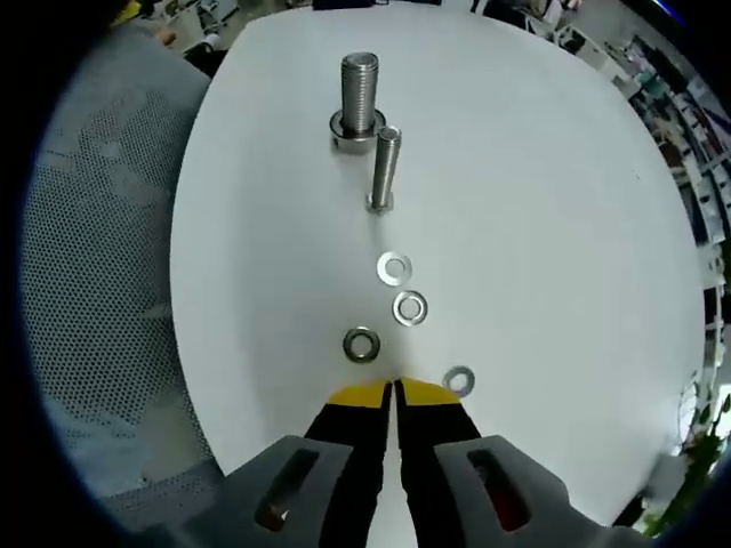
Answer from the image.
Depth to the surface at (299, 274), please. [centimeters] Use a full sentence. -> The depth of the surface at (299, 274) is 13.0 centimeters.
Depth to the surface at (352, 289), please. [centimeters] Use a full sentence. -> The depth of the surface at (352, 289) is 13.2 centimeters.
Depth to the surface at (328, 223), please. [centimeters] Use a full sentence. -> The depth of the surface at (328, 223) is 13.7 centimeters.
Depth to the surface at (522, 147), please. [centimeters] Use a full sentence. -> The depth of the surface at (522, 147) is 16.9 centimeters.
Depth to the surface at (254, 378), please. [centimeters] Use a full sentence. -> The depth of the surface at (254, 378) is 11.6 centimeters.
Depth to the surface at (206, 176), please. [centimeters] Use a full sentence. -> The depth of the surface at (206, 176) is 13.5 centimeters.
